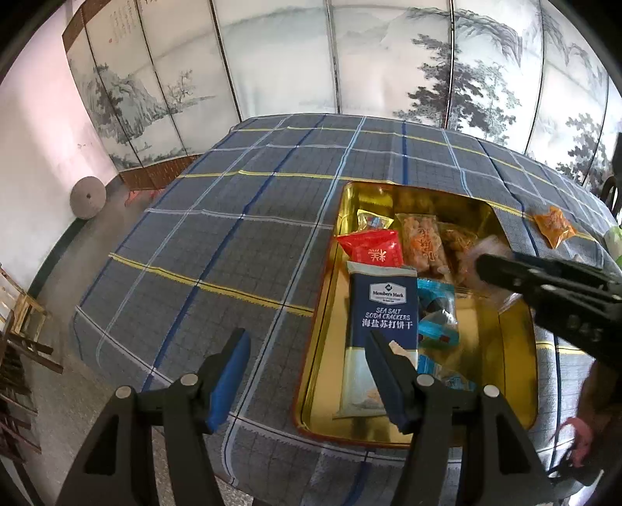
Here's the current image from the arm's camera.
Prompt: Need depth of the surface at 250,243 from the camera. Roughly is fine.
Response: 274 millimetres

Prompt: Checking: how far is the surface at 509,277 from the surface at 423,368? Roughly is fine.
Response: 91 millimetres

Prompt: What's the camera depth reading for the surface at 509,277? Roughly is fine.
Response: 108 millimetres

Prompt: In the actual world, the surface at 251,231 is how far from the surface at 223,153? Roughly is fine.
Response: 294 millimetres

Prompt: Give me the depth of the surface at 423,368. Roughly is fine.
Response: 153 millimetres

